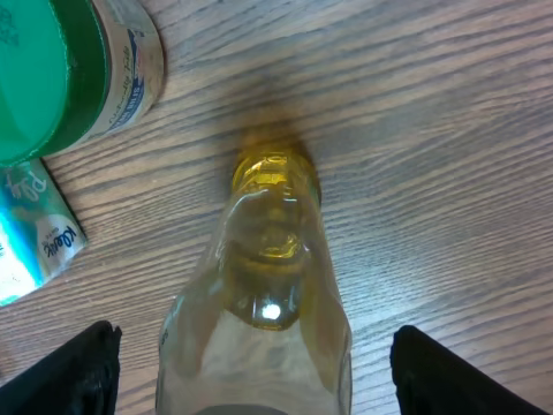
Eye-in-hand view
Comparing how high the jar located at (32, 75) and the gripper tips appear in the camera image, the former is higher.
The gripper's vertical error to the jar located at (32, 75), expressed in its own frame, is 2.4 inches up.
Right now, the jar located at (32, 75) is 3.7 inches from the gripper tips.
